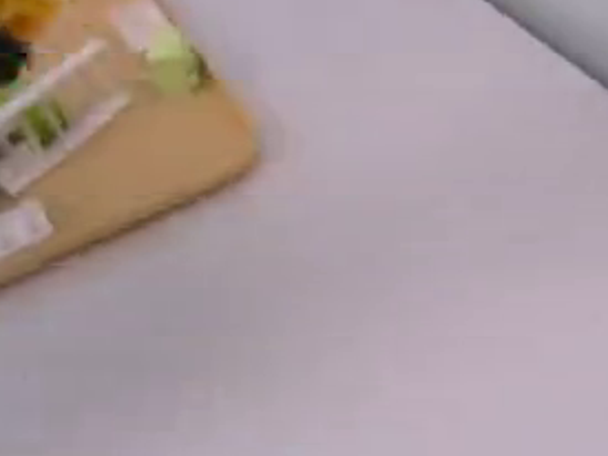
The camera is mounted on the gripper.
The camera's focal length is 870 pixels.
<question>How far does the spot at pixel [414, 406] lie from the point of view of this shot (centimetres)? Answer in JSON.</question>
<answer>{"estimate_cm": 37.2}</answer>
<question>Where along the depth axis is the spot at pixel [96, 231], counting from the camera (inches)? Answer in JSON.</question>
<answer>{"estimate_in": 18.9}</answer>
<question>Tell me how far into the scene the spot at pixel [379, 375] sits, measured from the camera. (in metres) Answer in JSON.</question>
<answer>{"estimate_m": 0.387}</answer>
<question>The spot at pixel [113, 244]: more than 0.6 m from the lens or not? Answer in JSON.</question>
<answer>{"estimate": false}</answer>
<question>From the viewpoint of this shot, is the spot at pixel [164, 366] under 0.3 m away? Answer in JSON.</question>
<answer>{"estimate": false}</answer>
